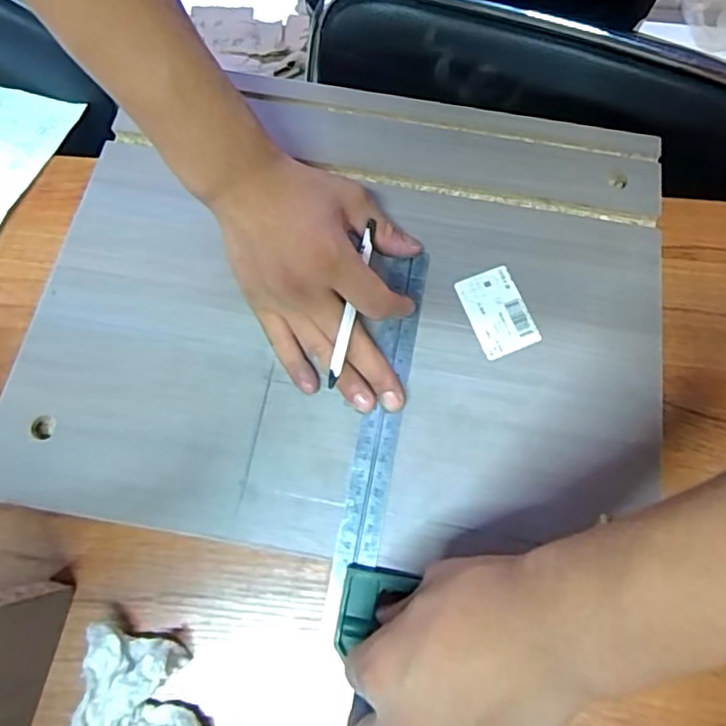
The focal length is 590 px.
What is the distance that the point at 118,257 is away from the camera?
408 millimetres

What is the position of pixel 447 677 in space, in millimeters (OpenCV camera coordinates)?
(37, 128, 270)

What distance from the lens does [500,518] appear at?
0.37 metres

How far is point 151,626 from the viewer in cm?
38.3

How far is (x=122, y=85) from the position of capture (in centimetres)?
31.1

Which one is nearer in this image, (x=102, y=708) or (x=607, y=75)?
(x=102, y=708)

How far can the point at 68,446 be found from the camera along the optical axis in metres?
0.39

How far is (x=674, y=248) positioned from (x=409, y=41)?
0.27 m

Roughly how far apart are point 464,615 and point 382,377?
142mm

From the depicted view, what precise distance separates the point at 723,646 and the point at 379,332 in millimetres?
245

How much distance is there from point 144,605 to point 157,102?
0.29m

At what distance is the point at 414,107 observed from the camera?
1.406 feet

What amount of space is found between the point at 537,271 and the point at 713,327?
136mm

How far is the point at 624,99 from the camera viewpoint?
424 mm

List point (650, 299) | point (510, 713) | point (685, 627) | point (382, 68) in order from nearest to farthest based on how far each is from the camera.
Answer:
point (685, 627) < point (510, 713) < point (650, 299) < point (382, 68)

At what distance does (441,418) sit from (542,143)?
227 mm

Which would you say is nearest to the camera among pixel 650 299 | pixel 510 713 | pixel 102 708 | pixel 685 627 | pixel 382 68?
pixel 685 627

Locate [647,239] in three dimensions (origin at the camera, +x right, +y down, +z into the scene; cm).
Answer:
(20.5, -9.0, 40.0)

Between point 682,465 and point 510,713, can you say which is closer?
point 510,713

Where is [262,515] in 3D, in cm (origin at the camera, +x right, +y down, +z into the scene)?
(-5.7, 8.5, 37.2)

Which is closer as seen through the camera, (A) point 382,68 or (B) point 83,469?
(B) point 83,469

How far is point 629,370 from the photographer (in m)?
0.38

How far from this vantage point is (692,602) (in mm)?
207
